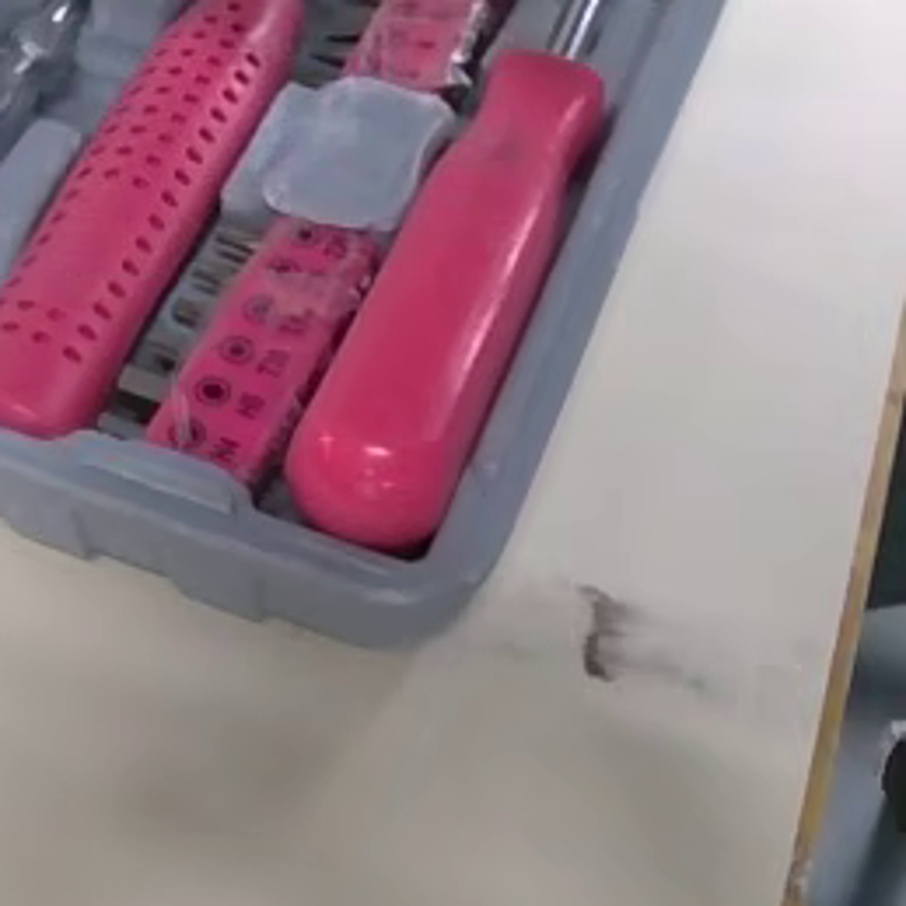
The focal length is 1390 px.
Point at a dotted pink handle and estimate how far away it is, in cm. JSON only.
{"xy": [36, 365], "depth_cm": 19.0}
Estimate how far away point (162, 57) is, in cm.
22.0
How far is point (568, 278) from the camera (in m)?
0.201
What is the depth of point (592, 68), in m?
0.215
